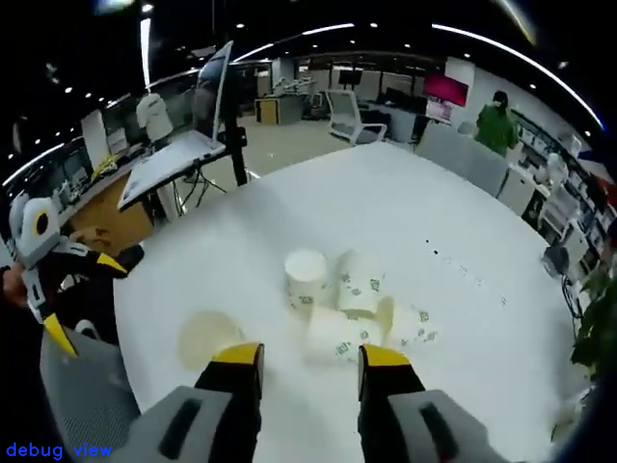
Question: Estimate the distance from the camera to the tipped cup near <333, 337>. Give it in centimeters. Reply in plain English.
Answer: It's roughly 19.4 centimeters from the lens.

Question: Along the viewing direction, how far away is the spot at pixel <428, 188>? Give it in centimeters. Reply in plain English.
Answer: Close to 56.0 centimeters.

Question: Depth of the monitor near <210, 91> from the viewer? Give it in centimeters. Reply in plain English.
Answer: 31.6 centimeters.

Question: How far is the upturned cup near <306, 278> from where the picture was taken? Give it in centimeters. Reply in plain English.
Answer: Around 22.5 centimeters.

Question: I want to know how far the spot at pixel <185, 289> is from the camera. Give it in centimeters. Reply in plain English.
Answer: The camera is 30.3 centimeters from the spot at pixel <185, 289>.

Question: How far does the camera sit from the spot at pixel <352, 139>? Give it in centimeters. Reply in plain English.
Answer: Its depth is about 159.9 centimeters.

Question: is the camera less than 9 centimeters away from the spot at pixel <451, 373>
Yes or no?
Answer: No.

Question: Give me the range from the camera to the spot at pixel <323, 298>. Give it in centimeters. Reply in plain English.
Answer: Depth: 24.7 centimeters.

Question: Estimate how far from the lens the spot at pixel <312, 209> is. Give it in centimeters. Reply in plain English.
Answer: 45.8 centimeters from the camera.

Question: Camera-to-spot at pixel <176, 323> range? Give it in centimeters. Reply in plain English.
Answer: About 25.5 centimeters from the camera.

